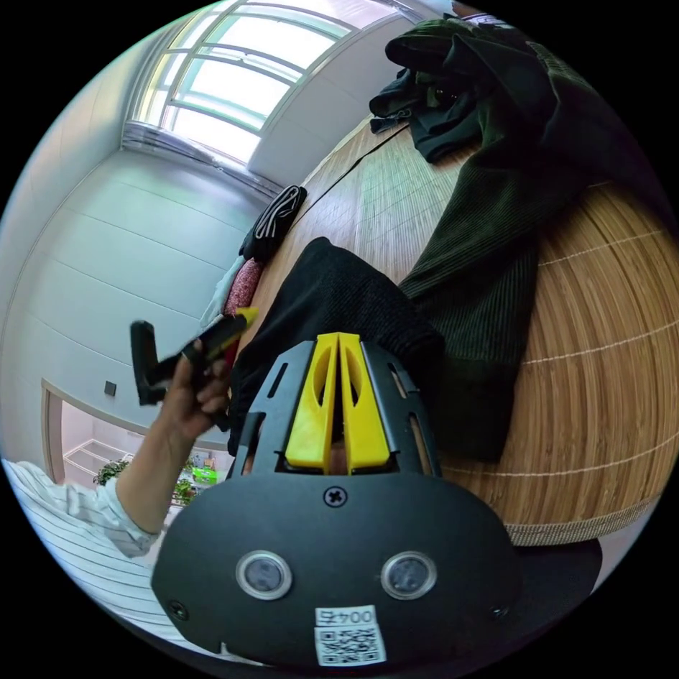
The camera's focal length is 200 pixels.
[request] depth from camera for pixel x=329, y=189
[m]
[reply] About 0.708 m.
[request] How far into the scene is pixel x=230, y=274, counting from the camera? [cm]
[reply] About 115.3 cm.
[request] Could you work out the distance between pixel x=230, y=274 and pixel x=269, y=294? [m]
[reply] About 0.582 m.
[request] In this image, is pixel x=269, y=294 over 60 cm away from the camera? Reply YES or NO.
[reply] YES.
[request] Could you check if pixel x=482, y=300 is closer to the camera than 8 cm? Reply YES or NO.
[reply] NO.
